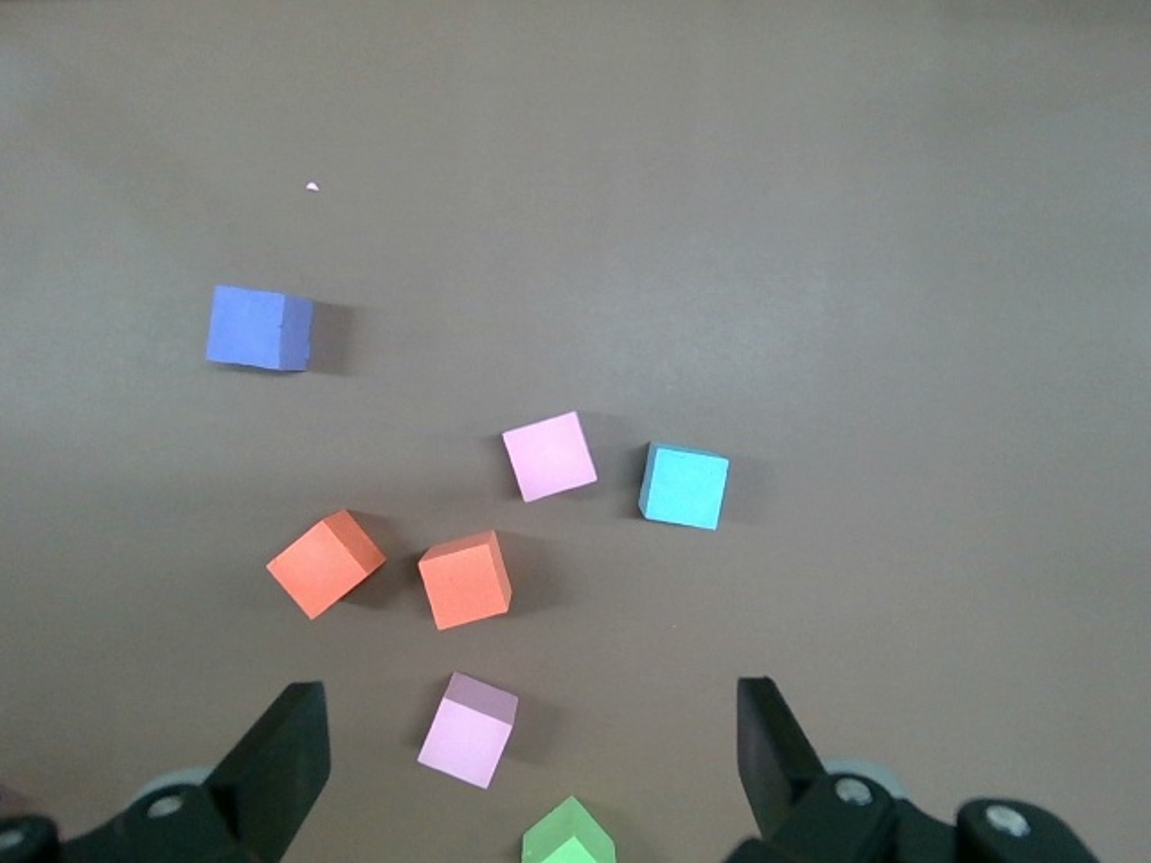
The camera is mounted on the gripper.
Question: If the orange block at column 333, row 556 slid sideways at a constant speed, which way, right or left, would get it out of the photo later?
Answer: Right

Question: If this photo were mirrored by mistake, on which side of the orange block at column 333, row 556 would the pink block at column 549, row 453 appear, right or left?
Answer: Left

